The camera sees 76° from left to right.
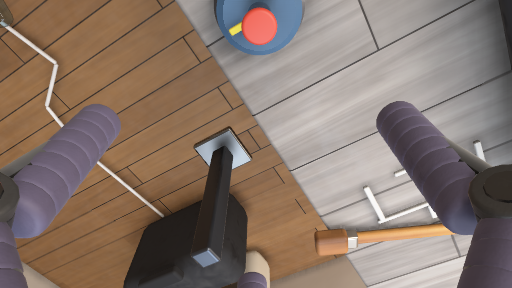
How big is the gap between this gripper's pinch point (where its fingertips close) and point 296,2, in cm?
29.0

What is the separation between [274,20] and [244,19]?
2.8cm

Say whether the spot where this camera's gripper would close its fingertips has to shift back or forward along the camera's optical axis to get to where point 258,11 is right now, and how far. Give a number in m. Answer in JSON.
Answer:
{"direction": "forward", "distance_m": 0.173}

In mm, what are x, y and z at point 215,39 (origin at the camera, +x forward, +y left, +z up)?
(436, 53, 138)

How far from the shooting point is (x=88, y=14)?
44.66 inches

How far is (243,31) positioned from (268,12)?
2.9cm

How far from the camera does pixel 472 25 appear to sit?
423 millimetres

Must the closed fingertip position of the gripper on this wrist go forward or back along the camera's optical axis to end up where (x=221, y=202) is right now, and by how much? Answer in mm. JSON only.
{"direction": "forward", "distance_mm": 286}

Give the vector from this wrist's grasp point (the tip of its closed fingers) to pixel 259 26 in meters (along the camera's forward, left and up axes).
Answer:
(0.180, -0.006, 0.126)

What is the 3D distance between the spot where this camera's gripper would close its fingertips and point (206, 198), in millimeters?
302

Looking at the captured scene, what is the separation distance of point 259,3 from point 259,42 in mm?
58

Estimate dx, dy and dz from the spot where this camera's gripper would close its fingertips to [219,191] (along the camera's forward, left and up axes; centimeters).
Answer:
(29.4, 4.4, -4.5)

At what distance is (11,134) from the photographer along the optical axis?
139.4 cm

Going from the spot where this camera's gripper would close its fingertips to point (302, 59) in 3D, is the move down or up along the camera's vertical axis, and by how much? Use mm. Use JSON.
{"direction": "up", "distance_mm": 131}

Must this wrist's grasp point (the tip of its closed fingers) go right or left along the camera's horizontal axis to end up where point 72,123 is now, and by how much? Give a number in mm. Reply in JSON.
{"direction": "left", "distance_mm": 51}

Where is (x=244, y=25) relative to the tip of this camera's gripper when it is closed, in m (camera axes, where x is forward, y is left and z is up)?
(0.179, 0.008, 0.126)

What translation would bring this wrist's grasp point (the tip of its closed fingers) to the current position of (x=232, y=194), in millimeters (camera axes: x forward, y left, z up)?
(1431, 109, -223)

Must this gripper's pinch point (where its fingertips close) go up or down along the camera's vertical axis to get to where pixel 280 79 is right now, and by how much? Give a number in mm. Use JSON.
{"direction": "up", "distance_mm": 106}

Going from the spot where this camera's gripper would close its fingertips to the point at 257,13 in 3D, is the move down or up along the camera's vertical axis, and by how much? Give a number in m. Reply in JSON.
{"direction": "up", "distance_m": 0.135}

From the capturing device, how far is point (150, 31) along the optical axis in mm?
1163
